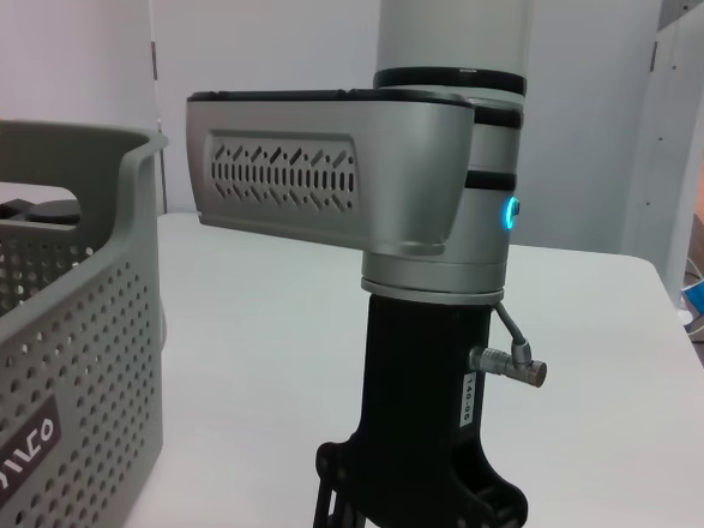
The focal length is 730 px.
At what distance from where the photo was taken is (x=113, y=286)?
0.341m

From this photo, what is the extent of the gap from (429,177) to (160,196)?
2.481ft

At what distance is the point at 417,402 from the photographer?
0.838ft

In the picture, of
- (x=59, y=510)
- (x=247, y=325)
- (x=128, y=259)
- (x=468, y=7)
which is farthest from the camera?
(x=247, y=325)

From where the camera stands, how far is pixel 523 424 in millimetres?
498

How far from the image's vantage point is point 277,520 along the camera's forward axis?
396mm

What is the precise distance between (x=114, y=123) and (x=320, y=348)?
1.283ft

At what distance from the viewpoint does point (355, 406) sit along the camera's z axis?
0.508m

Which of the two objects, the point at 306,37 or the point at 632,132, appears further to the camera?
the point at 632,132

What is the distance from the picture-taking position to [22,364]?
270mm

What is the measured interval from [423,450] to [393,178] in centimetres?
10.0

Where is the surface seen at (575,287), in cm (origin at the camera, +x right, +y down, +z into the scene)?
(22.2, 2.3, 73.3)

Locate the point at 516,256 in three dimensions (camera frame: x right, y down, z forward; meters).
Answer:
(0.182, -0.009, 0.816)

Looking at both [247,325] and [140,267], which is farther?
[247,325]

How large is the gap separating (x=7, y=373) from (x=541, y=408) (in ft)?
1.206

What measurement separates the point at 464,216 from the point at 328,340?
37.4 cm

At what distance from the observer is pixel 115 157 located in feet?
1.360

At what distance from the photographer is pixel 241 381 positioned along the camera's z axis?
535 millimetres

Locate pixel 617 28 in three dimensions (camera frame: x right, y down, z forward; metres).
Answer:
(0.333, -0.297, 0.938)

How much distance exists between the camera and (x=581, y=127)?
0.954m

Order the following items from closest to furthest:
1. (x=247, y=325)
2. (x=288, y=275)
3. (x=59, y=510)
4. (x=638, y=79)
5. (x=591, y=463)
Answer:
1. (x=59, y=510)
2. (x=591, y=463)
3. (x=247, y=325)
4. (x=288, y=275)
5. (x=638, y=79)

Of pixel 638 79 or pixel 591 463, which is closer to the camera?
pixel 591 463

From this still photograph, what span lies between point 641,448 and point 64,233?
15.21 inches
